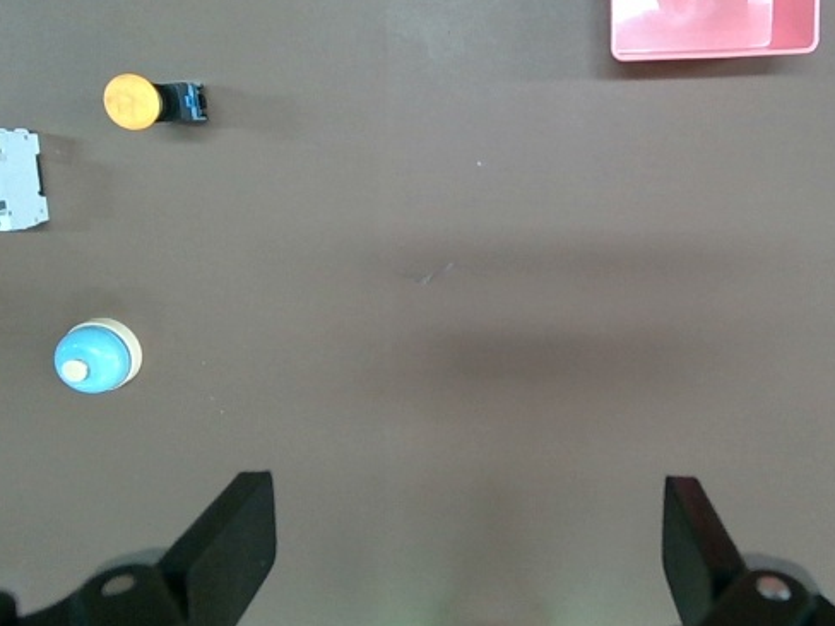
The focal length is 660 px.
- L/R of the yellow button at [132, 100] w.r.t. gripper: left
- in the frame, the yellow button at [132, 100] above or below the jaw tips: above
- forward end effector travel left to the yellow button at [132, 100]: 31.9 centimetres
